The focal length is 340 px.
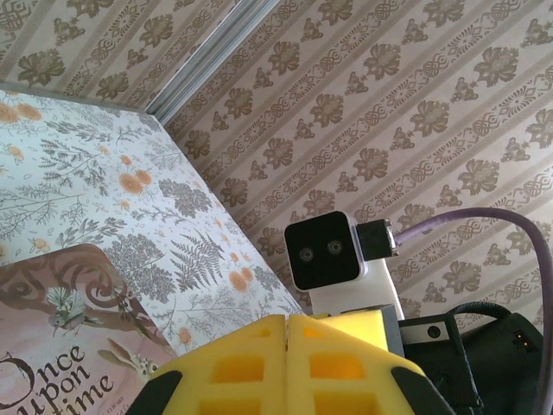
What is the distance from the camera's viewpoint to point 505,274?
627mm

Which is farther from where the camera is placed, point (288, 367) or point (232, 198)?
point (232, 198)

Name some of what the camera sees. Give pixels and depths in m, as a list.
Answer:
- tin [60,346]: 0.221 m

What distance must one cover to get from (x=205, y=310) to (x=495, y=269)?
1.764ft

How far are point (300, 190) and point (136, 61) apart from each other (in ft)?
1.315

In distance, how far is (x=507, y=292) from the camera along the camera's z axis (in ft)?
2.070

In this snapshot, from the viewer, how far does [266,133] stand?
28.55 inches

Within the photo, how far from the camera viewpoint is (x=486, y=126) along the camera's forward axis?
602 mm

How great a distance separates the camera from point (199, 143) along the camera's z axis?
0.777m

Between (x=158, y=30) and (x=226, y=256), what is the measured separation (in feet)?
1.375

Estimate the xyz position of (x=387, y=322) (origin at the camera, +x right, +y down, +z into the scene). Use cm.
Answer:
(3.9, 4.2, 12.2)

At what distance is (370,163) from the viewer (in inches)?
26.39

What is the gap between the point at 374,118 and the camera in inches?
25.84

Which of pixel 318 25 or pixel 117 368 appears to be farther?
pixel 318 25

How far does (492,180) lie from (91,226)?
0.658m

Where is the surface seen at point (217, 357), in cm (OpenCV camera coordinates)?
(-1.3, 3.1, 7.0)

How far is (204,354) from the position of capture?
0.070 metres

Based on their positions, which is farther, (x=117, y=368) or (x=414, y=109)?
(x=414, y=109)
